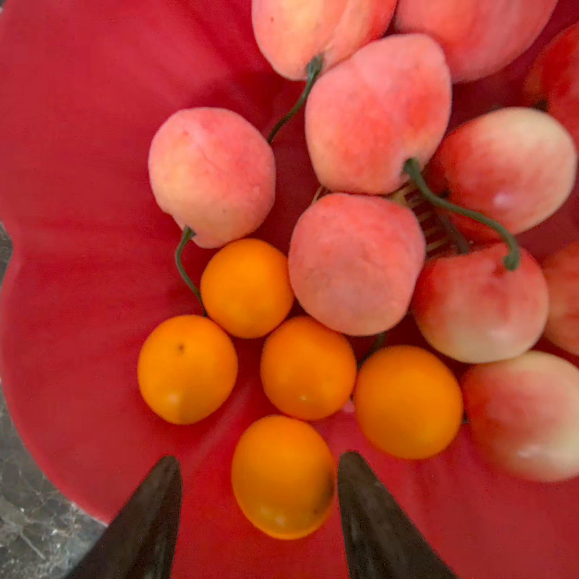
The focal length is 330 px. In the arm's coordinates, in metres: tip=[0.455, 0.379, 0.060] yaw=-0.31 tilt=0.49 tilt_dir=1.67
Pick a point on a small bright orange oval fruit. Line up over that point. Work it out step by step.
Small bright orange oval fruit: at (281, 461)
Where the gripper would land: (260, 473)
Offset right in the image ~ 0.005 m
Offset up in the image ~ 0.003 m
Image right, in the arm's axes = (cos(yaw), sin(yaw)) = (cos(-0.31), sin(-0.31)) = (0.952, -0.305)
Image up, in the arm's axes = (-sin(yaw), cos(yaw)) = (0.305, 0.952)
Move = offset right * image right + offset up * image up = 0.005 * (0.952, -0.305) + 0.003 * (0.305, 0.952) = (0.006, 0.001) m
Goal = tip + move = (0.455, 0.379) + (0.006, 0.001) = (0.461, 0.380) m
Distance to move = sqrt(0.006**2 + 0.001**2) = 0.006 m
Lined up to begin with (within 0.02 m)? 0.006 < 0.02, so yes
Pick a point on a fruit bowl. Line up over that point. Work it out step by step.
Fruit bowl: at (91, 69)
Where the gripper would land: (260, 473)
Offset right in the image ~ -0.056 m
Offset up in the image ~ 0.115 m
Image right, in the arm's axes = (cos(yaw), sin(yaw)) = (cos(-0.31), sin(-0.31)) = (0.952, -0.305)
Image up, in the arm's axes = (-sin(yaw), cos(yaw)) = (0.305, 0.952)
Move = offset right * image right + offset up * image up = -0.056 * (0.952, -0.305) + 0.115 * (0.305, 0.952) = (-0.018, 0.127) m
Goal = tip + move = (0.455, 0.379) + (-0.018, 0.127) = (0.437, 0.506) m
Distance to move = sqrt((-0.018)**2 + 0.127**2) = 0.128 m
Lined up to begin with (within 0.02 m)? 0.128 >= 0.02, so no
